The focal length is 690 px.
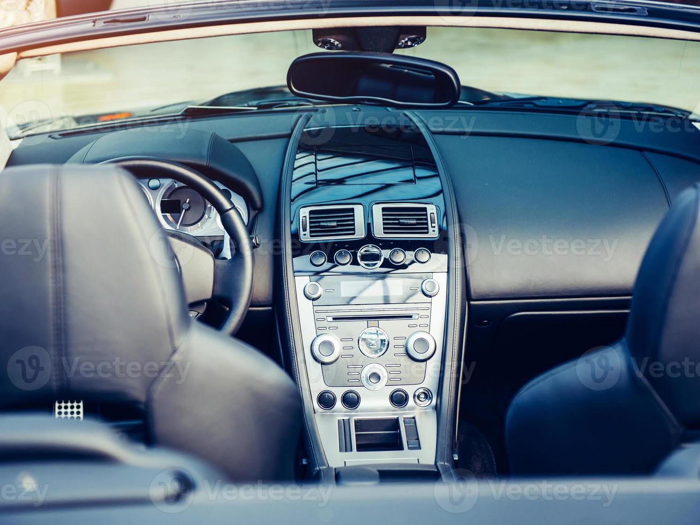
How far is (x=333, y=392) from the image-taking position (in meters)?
2.52

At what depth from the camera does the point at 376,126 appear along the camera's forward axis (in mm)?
2936

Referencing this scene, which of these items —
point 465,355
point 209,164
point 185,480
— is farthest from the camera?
point 465,355

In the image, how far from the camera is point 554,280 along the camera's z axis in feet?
8.94

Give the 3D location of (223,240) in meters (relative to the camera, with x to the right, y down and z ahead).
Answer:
(-0.45, -0.08, 2.44)

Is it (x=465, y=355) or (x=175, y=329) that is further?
(x=465, y=355)

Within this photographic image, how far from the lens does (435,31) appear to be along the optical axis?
2.53m

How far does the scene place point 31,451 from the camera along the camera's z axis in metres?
1.25

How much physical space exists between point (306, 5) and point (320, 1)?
0.13 ft

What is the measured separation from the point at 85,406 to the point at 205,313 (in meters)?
0.90

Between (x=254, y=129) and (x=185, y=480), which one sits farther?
(x=254, y=129)

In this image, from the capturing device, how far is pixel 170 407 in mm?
1464

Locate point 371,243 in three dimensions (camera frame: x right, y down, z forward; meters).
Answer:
(0.08, -0.07, 2.57)

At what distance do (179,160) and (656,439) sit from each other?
5.64 ft

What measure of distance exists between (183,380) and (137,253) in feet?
0.97

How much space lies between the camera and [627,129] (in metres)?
2.98

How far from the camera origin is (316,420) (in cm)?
249

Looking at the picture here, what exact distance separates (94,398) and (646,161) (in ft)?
7.62

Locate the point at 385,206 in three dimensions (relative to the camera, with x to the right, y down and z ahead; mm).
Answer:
(134, -212, 2603)

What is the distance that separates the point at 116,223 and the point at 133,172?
97 cm

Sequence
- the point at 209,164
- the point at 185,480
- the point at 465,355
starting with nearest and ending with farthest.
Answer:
the point at 185,480, the point at 209,164, the point at 465,355

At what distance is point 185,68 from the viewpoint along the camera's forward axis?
8.52 metres
